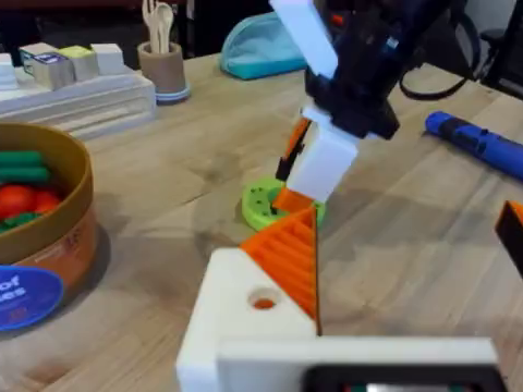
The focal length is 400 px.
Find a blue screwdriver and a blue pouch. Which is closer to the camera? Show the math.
Blue screwdriver: at (513, 158), depth ≈ 55.6 cm
Blue pouch: at (262, 53), depth ≈ 69.1 cm
Depths: 55.6 < 69.1
Answer: blue screwdriver
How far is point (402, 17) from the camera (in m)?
0.26
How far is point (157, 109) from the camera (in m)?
0.56
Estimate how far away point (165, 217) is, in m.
0.39
